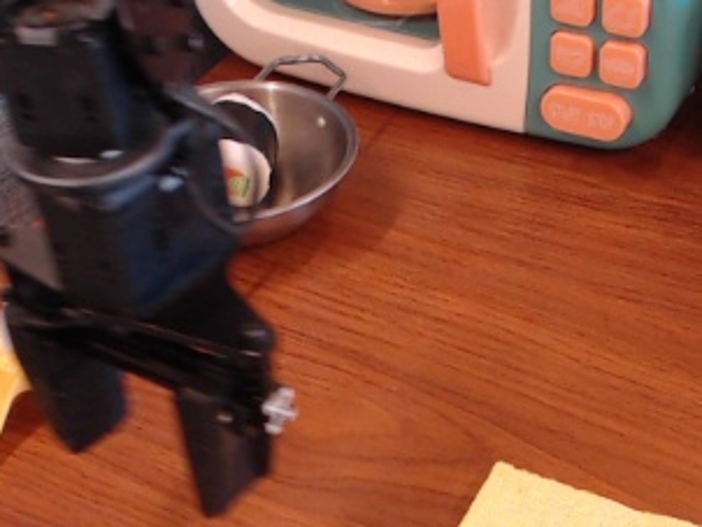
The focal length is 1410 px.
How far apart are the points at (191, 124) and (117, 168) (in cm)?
2.9
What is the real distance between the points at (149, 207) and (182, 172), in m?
0.014
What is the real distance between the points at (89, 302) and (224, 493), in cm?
6.4
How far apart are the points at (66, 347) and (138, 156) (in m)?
0.087
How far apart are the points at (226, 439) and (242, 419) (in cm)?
0.7
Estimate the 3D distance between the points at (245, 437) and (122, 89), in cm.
10.8
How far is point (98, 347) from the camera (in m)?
0.403
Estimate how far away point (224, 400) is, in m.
0.376
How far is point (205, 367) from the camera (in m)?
0.378
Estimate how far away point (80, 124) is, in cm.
34.1
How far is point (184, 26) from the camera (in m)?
0.357
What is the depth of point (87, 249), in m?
0.365
